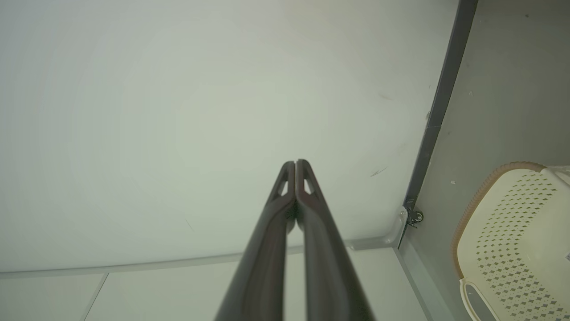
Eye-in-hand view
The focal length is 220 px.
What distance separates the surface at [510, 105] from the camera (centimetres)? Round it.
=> 42 cm, roughly.
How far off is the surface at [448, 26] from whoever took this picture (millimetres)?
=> 474 mm from the camera.
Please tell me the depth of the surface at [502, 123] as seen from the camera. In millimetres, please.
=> Estimated at 440 mm.
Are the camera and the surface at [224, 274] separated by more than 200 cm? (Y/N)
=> N
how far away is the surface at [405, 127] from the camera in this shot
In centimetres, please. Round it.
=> The depth is 62 cm.
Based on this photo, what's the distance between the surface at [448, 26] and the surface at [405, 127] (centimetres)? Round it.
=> 25 cm or so.
